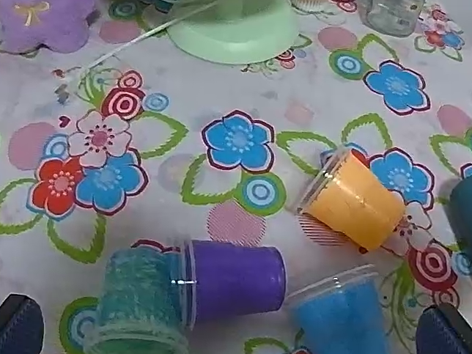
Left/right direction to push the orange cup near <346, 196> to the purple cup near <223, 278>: left.
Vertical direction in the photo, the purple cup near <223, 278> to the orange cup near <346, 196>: up.
